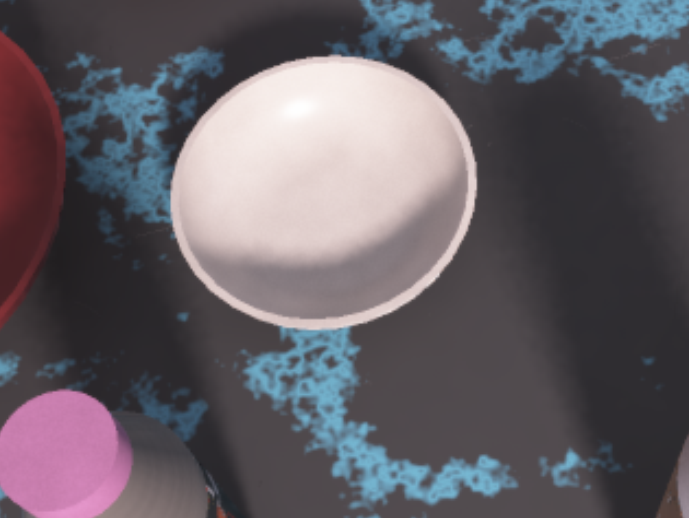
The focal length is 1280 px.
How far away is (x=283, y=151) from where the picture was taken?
1.647 feet

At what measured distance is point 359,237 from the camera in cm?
48.4

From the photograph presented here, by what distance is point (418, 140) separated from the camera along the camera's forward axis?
1.607 ft

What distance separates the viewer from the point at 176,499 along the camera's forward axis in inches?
13.52
